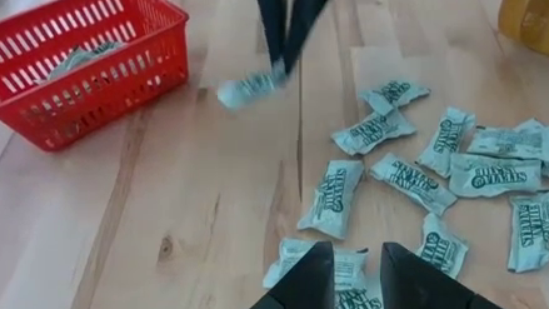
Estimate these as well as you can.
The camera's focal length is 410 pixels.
Query: Tapping the red basket at column 5, row 55 on its left edge sends it which way, toward the centre or away from the centre of the image?
Result: toward the centre
Query: What sign is the red basket at column 5, row 55's horizontal offset from centre if rightward counts as positive, negative or positive?
Result: negative
